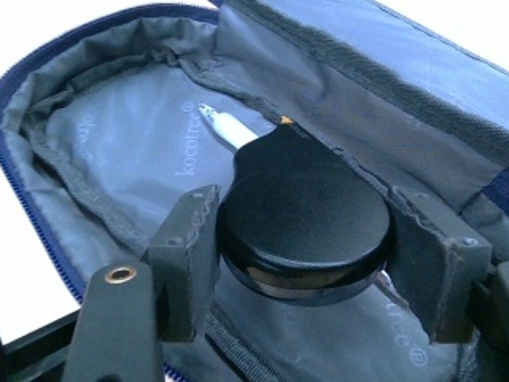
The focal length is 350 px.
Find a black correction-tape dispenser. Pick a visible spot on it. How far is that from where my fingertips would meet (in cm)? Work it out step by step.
Where the fingertips would meet: at (301, 210), depth ≈ 11.2 cm
Black correction-tape dispenser: at (304, 218), depth ≈ 9.1 cm
Forward = object depth − fingertip depth = 9.1 − 11.2 = -2.1 cm
Right of the fingertips ≈ -0.1 cm
Down from the fingertips ≈ 0.1 cm
Straight-line distance = √(forward² + right² + down²) = √((-2.1)² + (-0.1)² + 0.1²) = 2.1 cm
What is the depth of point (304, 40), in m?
0.150
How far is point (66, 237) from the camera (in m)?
0.117
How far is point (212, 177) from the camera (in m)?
0.159
